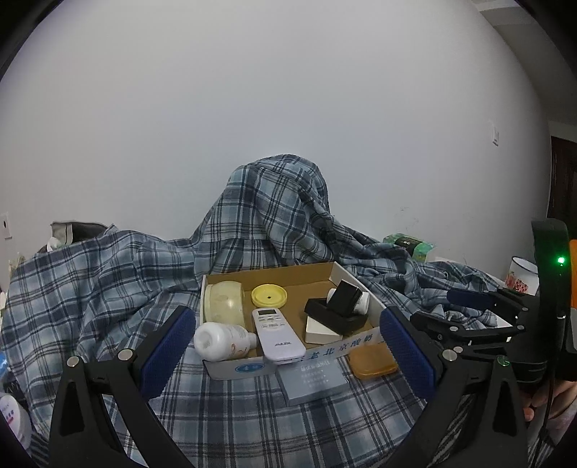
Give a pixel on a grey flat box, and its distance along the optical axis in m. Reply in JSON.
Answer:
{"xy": [311, 377], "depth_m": 0.198}

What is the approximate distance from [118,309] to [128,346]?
0.237ft

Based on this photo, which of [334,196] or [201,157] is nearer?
[201,157]

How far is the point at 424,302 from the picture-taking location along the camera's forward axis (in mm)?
338

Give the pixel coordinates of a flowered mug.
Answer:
(519, 275)

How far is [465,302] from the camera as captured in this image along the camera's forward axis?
7.02 inches

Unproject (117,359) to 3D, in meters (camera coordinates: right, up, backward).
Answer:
(-0.064, -0.044, -0.056)

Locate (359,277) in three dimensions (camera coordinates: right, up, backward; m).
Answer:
(0.132, -0.064, -0.395)

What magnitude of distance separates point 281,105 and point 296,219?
282mm

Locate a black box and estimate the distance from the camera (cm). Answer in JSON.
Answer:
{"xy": [339, 313], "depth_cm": 26.0}

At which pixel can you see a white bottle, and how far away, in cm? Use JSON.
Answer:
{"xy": [219, 340], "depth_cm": 18.2}

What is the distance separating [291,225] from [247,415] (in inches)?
11.25

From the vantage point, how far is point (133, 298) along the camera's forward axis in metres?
0.272

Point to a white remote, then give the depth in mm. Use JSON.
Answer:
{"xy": [275, 334], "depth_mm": 227}

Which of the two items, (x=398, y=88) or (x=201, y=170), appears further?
(x=398, y=88)

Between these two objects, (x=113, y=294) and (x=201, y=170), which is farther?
(x=201, y=170)

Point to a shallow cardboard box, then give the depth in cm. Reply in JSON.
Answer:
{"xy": [231, 368], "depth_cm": 19.8}

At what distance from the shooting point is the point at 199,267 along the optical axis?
33.3cm

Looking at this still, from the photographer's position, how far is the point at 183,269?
1.173ft

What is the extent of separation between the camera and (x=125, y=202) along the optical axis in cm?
40.8

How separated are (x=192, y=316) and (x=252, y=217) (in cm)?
26.9

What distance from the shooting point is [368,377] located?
206mm

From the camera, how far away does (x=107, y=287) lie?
26.2 cm
